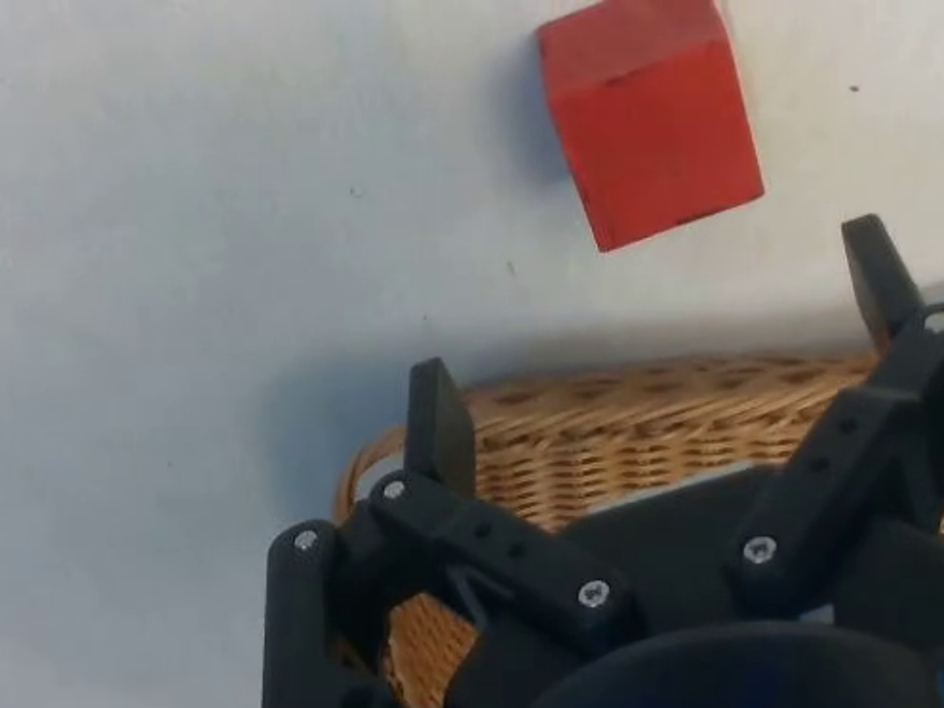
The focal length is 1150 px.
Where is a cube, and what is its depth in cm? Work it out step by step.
Location: (649, 115)
Endpoints: (562, 140), (739, 81)
Span in the image = sqrt((739 - 562)**2 + (140 - 81)**2) = 187 px
True span ~ 4.7 cm
Distance = focal length * true span / span in the image = 1150 * 4.7 / 187 = 28.9 cm
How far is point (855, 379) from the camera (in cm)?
37.3
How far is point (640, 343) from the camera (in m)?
0.414
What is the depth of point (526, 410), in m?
0.371
